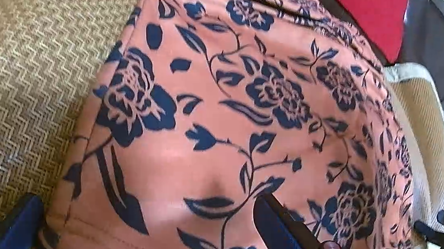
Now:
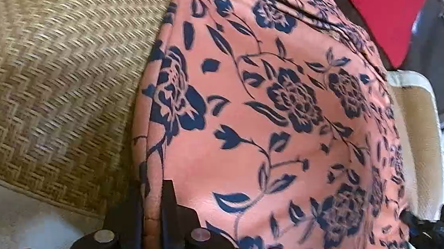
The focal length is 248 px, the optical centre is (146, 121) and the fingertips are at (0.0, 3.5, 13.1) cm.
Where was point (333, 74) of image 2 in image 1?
[321, 67]
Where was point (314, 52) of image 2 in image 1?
[297, 47]
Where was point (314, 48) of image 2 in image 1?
[297, 43]
